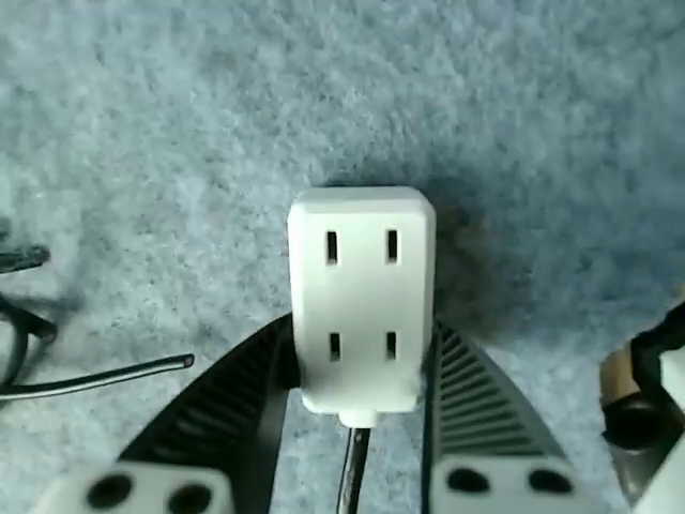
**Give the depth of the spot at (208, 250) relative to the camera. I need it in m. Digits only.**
0.120

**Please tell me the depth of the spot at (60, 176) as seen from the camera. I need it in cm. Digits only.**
11.7

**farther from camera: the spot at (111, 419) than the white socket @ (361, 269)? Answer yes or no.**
yes

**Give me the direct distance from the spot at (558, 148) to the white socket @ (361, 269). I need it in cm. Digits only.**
4.7

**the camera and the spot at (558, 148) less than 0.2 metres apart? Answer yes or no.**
yes

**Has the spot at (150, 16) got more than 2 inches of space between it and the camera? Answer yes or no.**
yes

